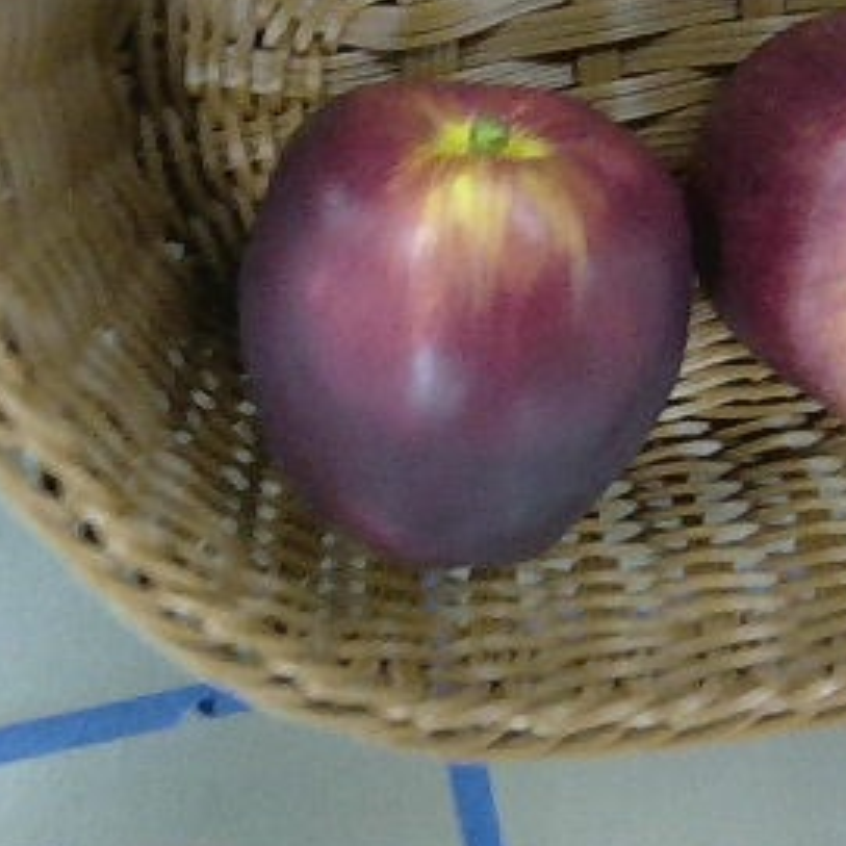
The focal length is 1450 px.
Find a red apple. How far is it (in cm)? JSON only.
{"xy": [466, 266], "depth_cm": 22.0}
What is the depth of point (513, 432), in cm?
22.8
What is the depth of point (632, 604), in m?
0.290
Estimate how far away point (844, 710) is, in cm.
28.6
